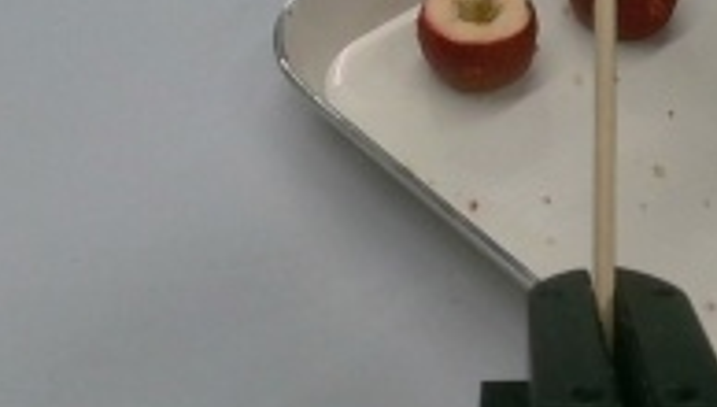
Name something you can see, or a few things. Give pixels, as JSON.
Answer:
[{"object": "thin wooden skewer", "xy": [604, 72]}]

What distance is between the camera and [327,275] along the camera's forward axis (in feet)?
0.583

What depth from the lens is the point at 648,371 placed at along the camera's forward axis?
0.248ft

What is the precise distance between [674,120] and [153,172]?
126 millimetres

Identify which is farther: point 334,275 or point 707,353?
point 334,275

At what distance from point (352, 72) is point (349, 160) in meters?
0.029

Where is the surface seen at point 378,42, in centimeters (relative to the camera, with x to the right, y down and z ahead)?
(0.6, -4.2, 22.2)

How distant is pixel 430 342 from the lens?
0.163 m

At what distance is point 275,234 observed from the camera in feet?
0.613

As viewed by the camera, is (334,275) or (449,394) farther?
(334,275)

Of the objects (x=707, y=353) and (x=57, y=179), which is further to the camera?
(x=57, y=179)

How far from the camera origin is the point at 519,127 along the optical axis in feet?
0.641

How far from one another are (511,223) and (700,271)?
0.140ft

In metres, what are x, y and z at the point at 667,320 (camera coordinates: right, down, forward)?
(0.035, 0.013, 0.086)

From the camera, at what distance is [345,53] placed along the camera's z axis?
219 mm

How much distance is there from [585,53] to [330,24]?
0.218 feet

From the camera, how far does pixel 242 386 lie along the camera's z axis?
163 millimetres

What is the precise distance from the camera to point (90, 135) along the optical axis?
0.704 ft
